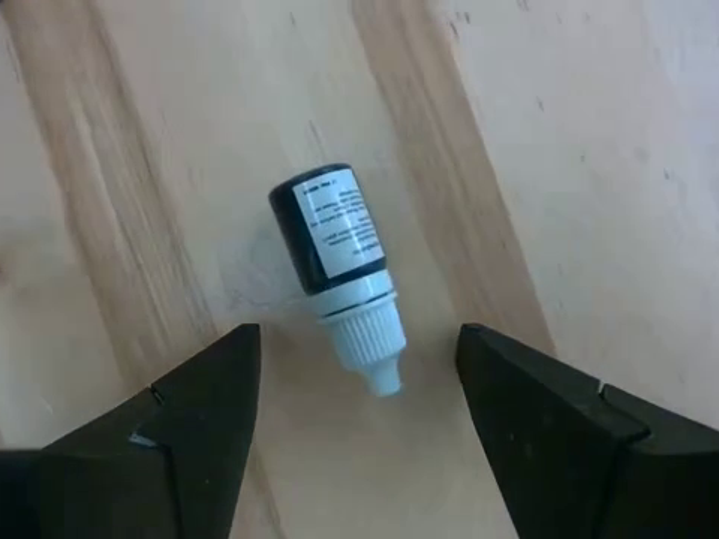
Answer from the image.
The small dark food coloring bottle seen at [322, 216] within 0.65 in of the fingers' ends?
no
